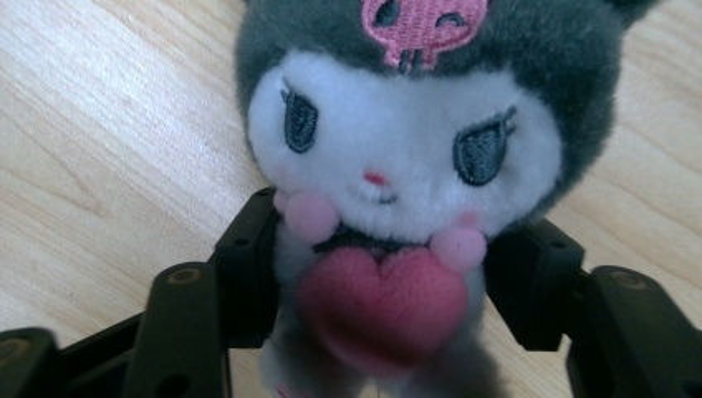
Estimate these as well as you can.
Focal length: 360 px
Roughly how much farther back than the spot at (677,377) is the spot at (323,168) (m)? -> 0.022 m, approximately.
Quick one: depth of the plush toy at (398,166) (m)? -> The camera is 0.068 m from the plush toy at (398,166).
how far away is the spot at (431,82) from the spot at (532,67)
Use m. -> Around 0.017 m.
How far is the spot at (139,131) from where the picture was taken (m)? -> 0.101 m, roughly.
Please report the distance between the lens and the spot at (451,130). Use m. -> That's 0.065 m.
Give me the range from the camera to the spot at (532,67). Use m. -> That's 0.061 m.
